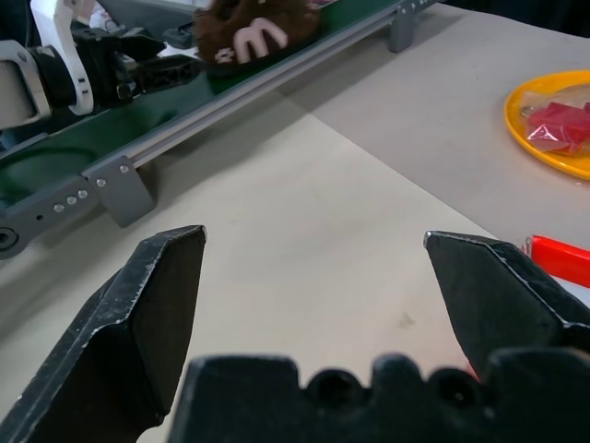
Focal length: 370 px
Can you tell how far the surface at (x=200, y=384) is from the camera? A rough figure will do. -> 5 centimeters
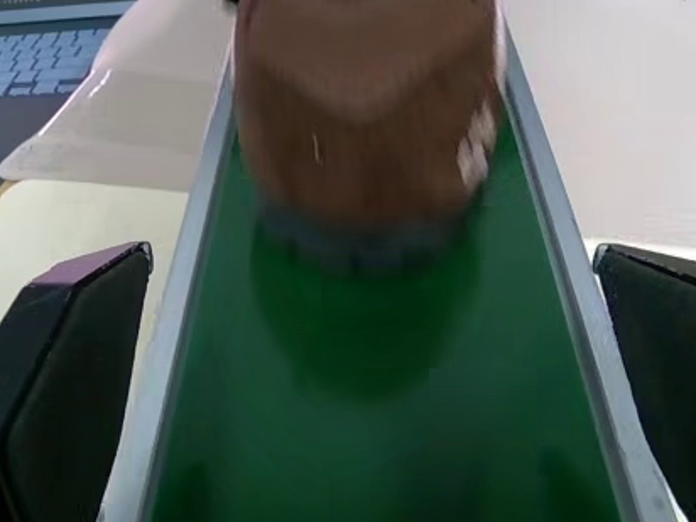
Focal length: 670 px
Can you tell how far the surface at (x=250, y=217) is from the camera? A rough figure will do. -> 15 centimeters
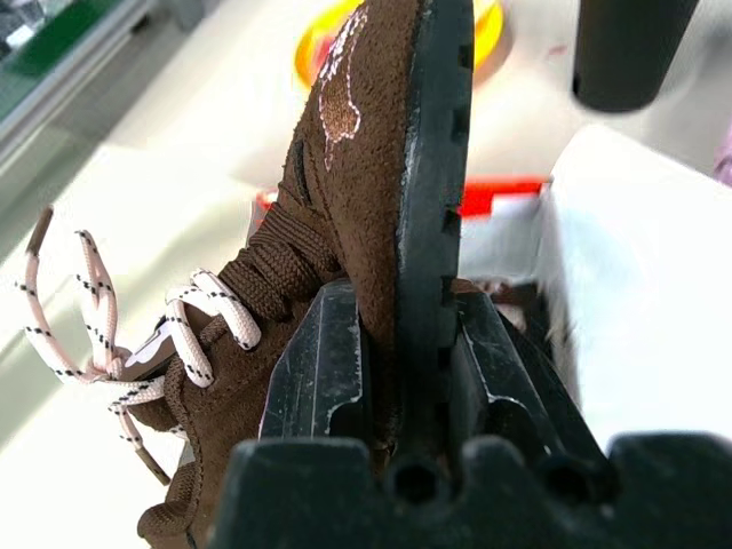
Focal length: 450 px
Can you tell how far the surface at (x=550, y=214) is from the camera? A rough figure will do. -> 24 centimeters
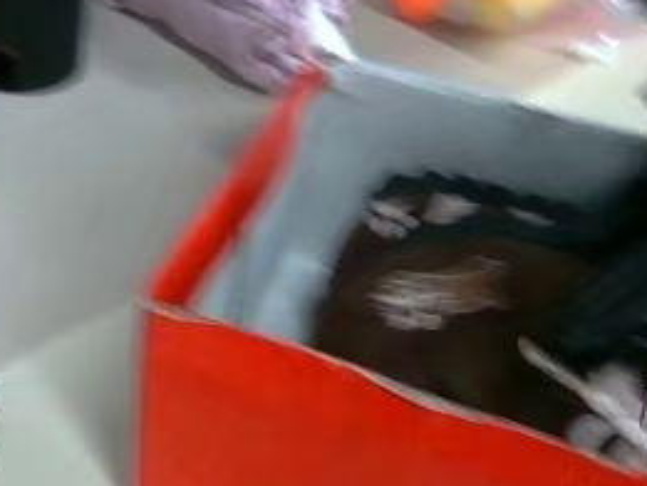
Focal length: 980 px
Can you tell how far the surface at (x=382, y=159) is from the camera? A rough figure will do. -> 32 centimeters
